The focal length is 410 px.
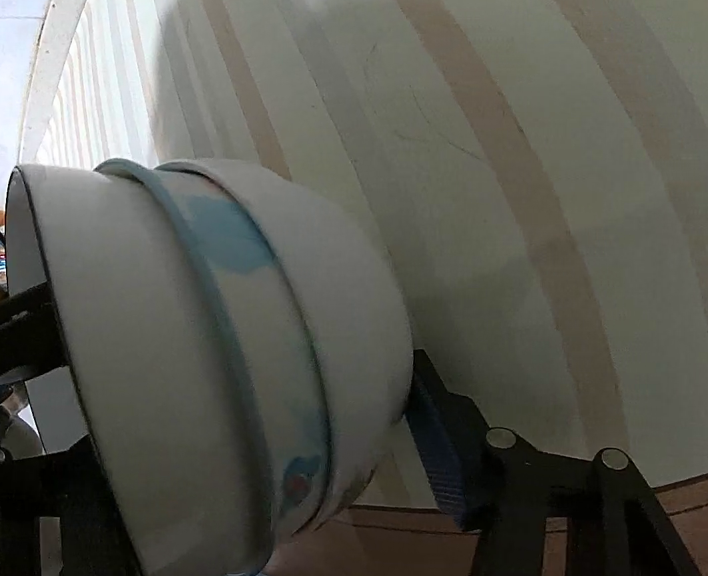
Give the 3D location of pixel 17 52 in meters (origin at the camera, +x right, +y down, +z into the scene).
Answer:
(-0.380, -0.265, 0.295)

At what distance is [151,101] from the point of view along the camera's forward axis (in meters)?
0.20

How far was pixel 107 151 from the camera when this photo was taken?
266 mm

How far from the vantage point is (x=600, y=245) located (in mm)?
84

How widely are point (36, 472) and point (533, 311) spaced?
12.0 centimetres

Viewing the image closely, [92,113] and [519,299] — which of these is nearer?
[519,299]

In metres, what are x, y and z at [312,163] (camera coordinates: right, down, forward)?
(-0.014, -0.042, 0.135)

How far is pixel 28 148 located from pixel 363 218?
23.74 inches

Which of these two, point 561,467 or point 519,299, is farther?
point 519,299

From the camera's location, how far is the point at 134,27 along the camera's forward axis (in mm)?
208

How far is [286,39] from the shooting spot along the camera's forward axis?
0.13 meters

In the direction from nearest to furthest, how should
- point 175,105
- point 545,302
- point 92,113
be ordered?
point 545,302
point 175,105
point 92,113

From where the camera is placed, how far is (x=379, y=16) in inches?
4.12

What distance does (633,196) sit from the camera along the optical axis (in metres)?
0.08

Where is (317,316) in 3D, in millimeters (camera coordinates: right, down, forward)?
(-7, 6, 81)

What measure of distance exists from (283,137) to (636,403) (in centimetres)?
14.1

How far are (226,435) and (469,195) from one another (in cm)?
8.1

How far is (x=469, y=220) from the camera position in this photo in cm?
10.5

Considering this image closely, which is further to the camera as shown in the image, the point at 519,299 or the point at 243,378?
the point at 519,299

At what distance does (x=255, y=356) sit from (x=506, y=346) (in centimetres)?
6.8

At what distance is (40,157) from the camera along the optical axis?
1.542 feet

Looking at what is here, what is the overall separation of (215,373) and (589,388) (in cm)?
8.9

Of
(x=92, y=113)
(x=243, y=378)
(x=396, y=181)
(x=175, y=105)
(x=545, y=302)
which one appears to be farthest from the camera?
(x=92, y=113)
